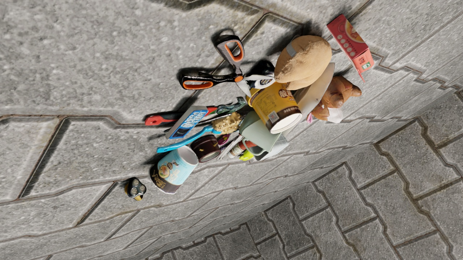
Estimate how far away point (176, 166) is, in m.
0.91
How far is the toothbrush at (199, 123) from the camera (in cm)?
85.4
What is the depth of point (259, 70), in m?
0.76
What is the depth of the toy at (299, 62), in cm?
78.4
